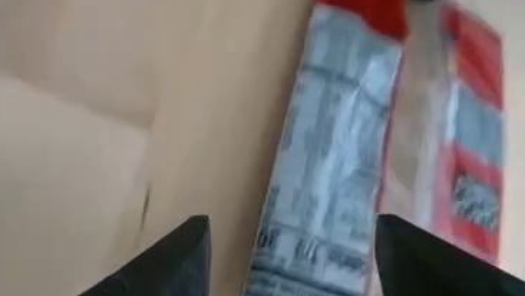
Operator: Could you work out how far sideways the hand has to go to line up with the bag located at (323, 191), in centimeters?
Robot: Best guess: 1.2 cm to the right.
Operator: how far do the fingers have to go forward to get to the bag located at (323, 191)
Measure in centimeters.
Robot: About 4.4 cm along the axis.
